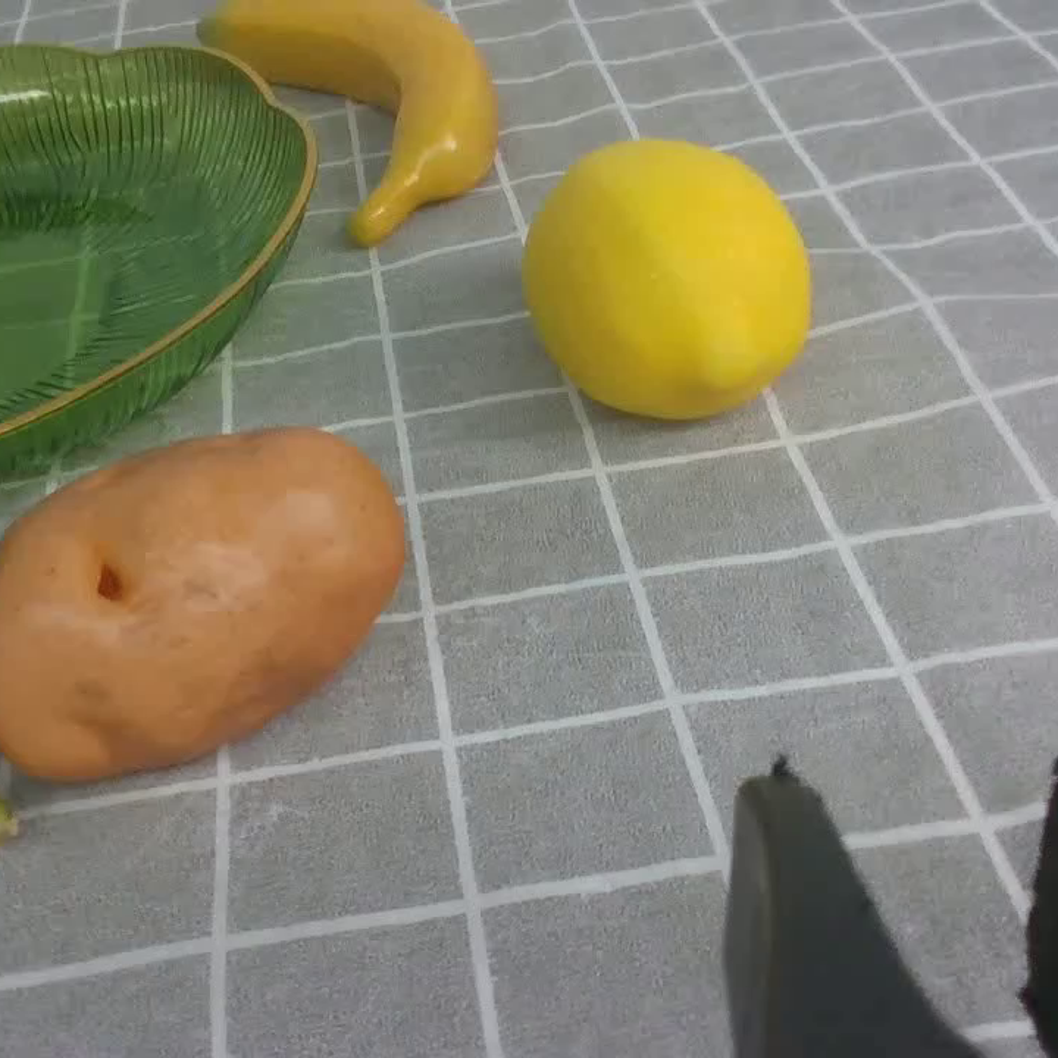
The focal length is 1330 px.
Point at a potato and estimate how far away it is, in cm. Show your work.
Pixel: (194, 578)
Edge pixels: (116, 461), (247, 734)
Span in pixels = sqrt((247 - 116)**2 + (734 - 461)**2) = 303 px
Physical span ~ 6.1 cm
Depth = focal length * physical span / span in pixels = 1330 * 6.1 / 303 = 26.8 cm
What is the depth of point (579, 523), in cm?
32.1
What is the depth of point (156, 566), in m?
0.248
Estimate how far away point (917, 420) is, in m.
0.330
